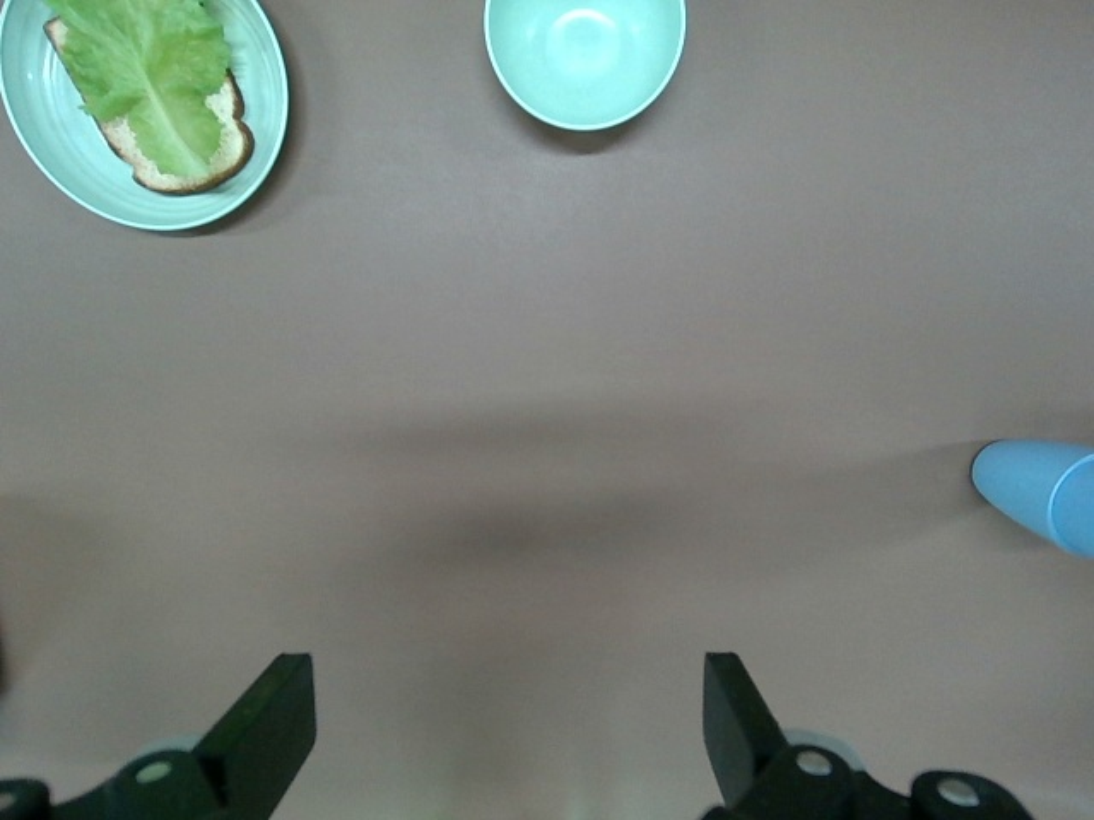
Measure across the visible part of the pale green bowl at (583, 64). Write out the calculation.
Actual size ≈ 12.5 cm
Edge pixels: (493, 64), (676, 64)
Size in pixels = 676 - 493 = 183 px
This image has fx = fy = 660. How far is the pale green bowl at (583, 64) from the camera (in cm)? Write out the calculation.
Distance = focal length * actual size / size in pixels = 660 * 12.5 / 183 = 45.1 cm
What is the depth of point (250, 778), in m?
0.119
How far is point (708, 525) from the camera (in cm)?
57.6
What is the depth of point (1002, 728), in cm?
63.3
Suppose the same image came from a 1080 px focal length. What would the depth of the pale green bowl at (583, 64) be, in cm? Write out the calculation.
Distance = focal length * actual size / size in pixels = 1080 * 12.5 / 183 = 73.8 cm
